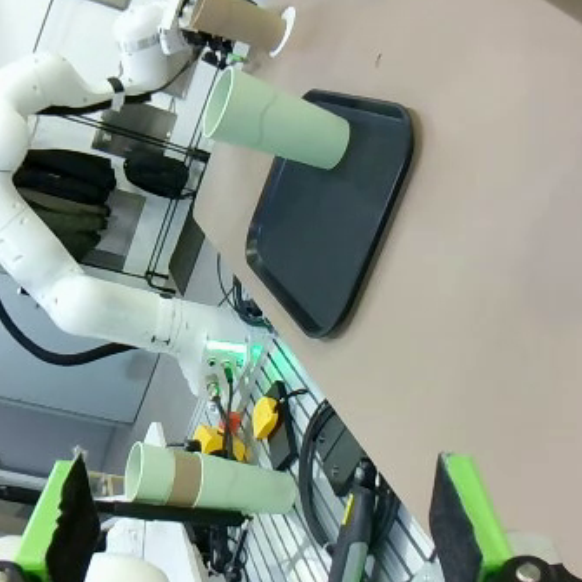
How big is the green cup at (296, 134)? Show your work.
Real size: about 17.5 cm
Opposite edges: (209, 97), (343, 154)
Size in pixels = sqrt((343 - 209)^2 + (154 - 97)^2) = 146 px
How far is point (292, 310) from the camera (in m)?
0.740
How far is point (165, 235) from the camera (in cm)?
476.9
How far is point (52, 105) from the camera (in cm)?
119.9
